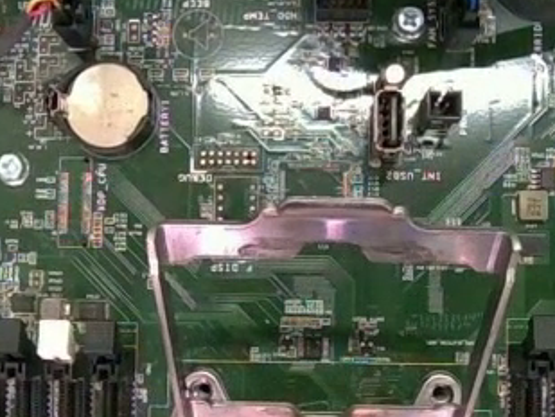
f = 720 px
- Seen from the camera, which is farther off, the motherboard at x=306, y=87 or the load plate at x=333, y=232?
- the motherboard
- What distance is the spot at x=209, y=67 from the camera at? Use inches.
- 6.9 inches
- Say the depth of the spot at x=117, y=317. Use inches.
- 6.6 inches
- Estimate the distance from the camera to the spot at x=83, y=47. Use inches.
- 6.9 inches
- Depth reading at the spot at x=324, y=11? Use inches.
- 6.9 inches
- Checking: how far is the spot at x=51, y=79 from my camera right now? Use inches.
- 7.0 inches
